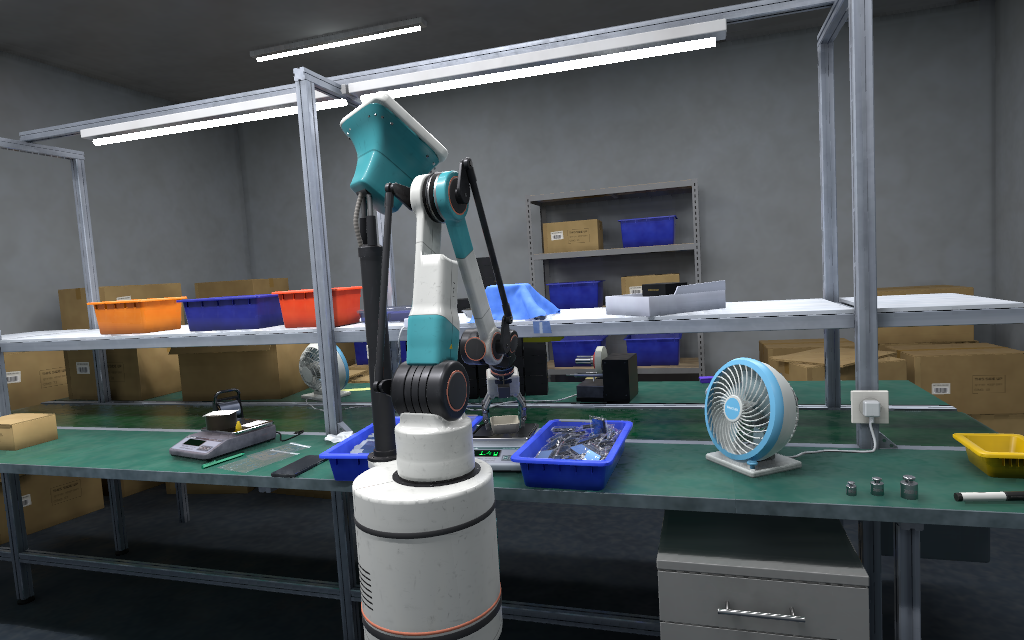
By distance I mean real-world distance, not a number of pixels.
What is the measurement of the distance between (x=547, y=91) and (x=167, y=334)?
3.519 metres

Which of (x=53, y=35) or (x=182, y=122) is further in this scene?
(x=53, y=35)

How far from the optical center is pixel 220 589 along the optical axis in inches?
102.32

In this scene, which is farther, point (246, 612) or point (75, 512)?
point (75, 512)

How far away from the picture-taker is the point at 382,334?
4.138 ft

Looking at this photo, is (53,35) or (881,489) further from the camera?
(53,35)

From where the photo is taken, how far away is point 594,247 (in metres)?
4.430

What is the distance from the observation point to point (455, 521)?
1.169m

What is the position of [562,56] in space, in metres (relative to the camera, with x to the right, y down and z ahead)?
(0.156, -0.816, 1.911)

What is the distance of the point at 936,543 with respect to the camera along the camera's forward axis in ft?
5.381

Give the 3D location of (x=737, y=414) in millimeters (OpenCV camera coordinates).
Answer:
(535, 224, 1465)

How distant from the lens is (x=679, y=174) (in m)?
4.595

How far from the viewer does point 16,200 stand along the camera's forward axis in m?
3.848

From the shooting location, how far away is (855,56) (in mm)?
1499

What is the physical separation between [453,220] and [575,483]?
0.651 meters

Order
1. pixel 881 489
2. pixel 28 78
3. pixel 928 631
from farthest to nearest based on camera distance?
1. pixel 28 78
2. pixel 928 631
3. pixel 881 489

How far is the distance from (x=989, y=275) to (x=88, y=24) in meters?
5.756

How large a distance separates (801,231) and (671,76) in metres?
1.471

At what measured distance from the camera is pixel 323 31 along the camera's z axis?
3803 millimetres

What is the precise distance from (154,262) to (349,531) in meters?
3.692

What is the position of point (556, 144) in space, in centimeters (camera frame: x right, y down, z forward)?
(34.9, -137.8, 484.6)

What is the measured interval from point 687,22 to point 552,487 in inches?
54.54

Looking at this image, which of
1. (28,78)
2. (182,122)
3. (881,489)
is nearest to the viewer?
(881,489)
